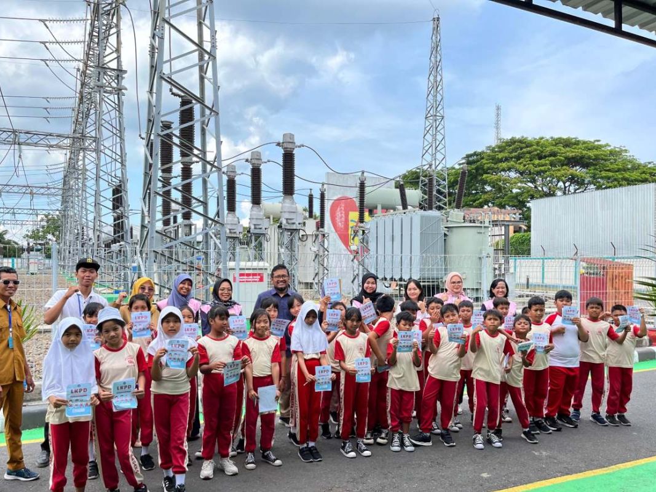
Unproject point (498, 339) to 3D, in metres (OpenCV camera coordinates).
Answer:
(1.68, 0.92, 5.33)

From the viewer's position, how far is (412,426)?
19.1 feet

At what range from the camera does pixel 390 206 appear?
25.8m

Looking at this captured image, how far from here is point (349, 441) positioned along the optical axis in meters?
5.00

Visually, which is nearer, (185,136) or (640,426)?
(640,426)

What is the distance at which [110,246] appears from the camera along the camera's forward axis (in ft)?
88.2

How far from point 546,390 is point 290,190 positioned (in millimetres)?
6535

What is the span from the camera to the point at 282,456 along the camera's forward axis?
193 inches

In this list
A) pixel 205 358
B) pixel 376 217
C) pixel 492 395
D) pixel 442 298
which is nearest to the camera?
pixel 205 358

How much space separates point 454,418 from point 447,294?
4.84 ft

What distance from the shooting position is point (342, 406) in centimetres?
511

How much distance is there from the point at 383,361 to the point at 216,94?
5.36 metres

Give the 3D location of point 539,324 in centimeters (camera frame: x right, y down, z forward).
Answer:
(226, 84, 579)

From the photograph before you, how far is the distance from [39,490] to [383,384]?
307 cm

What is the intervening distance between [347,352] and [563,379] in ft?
8.11

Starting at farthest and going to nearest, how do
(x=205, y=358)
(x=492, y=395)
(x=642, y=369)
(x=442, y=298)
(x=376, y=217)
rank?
(x=376, y=217)
(x=642, y=369)
(x=442, y=298)
(x=492, y=395)
(x=205, y=358)

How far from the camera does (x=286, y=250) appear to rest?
11.0m

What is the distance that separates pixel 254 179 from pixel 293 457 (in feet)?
28.7

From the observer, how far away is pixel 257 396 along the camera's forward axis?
15.2 feet

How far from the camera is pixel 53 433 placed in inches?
146

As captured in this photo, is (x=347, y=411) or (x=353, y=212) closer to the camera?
(x=347, y=411)

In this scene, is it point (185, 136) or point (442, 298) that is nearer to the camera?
point (442, 298)

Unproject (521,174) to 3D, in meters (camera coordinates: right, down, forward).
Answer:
(13.73, -5.10, 38.56)
